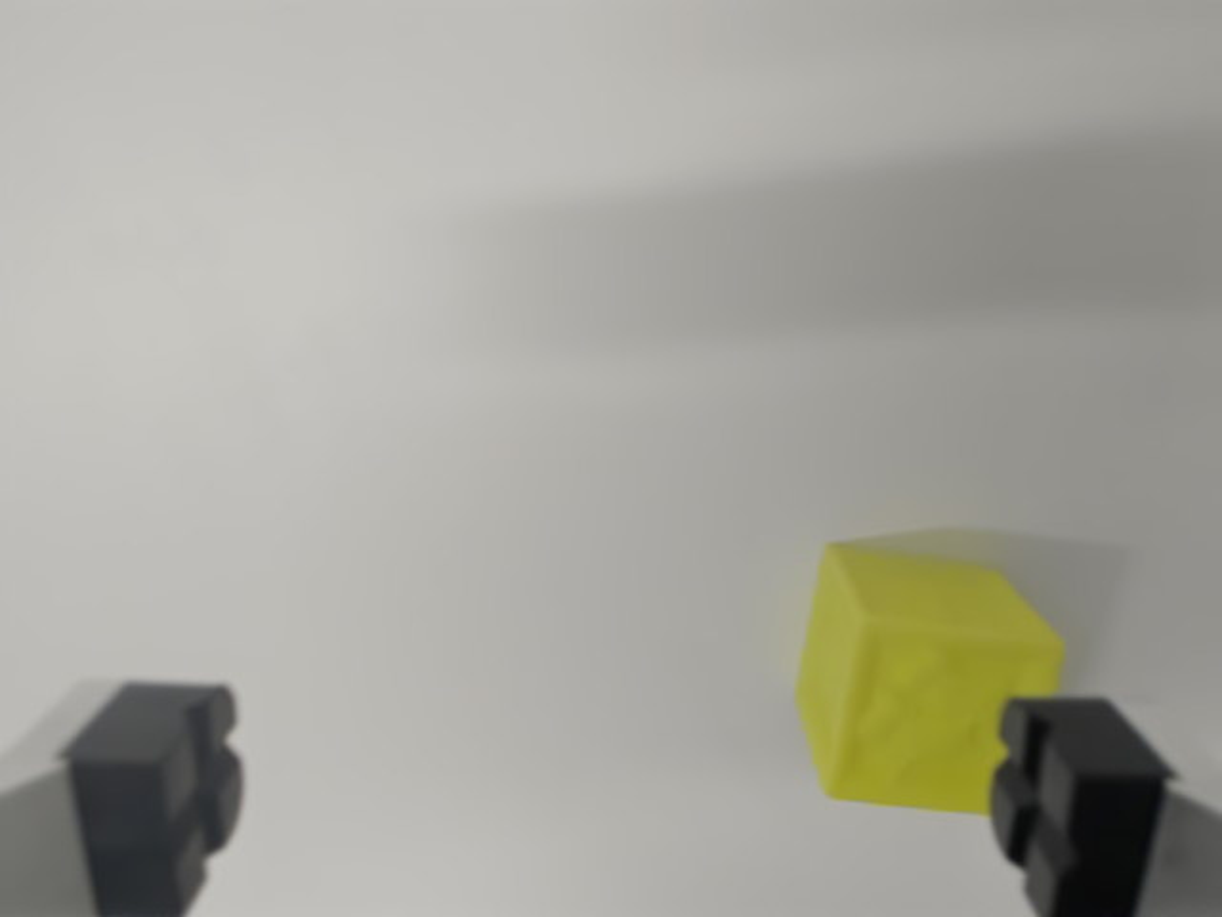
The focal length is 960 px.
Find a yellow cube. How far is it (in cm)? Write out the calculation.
Pixel: (923, 644)
Opposite edges: (909, 805), (947, 563)
Apparent size = √((947 − 909)² + (805 − 563)²) = 245 px
Actual size ≈ 7.0 cm
Depth = focal length × actual size / apparent size = 960 × 7.0 / 245 = 27.4 cm
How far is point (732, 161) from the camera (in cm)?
26.5
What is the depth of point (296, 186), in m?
0.270
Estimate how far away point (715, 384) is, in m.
0.284
